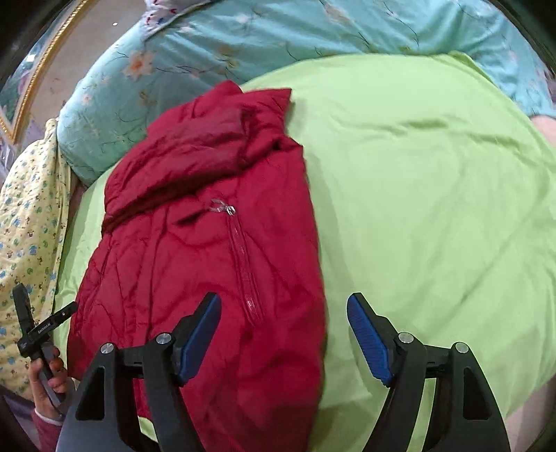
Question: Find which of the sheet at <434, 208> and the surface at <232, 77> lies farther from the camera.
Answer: surface at <232, 77>

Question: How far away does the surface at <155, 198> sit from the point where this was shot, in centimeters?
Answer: 30.6

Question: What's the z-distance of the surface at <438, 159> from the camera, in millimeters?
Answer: 192

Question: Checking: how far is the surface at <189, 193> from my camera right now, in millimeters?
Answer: 299

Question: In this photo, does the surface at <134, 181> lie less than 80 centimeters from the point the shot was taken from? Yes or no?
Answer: Yes.

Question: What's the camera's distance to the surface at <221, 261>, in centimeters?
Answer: 20.3

